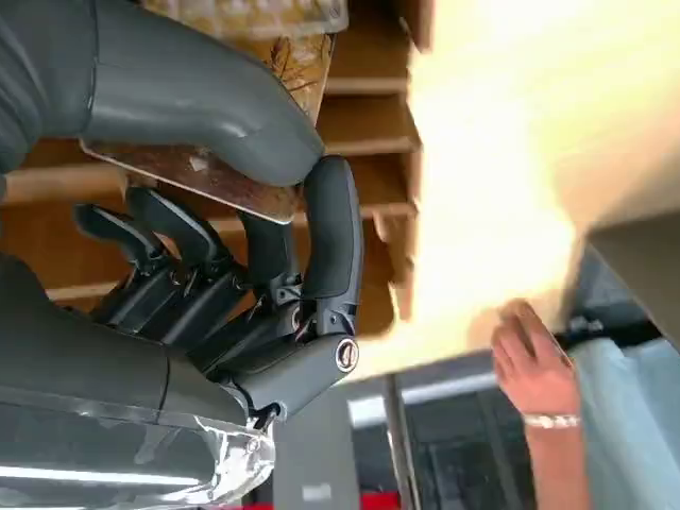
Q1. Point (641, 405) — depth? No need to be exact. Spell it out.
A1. fifty-four centimetres

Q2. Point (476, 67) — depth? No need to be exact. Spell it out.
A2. twenty-five centimetres

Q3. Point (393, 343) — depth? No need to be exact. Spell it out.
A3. sixty centimetres

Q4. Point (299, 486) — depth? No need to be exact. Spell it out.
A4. one hundred nine centimetres

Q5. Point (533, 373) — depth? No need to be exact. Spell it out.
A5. fifty centimetres

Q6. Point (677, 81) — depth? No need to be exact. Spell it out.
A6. twenty-eight centimetres

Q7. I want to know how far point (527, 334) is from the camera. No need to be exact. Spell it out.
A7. fifty-two centimetres

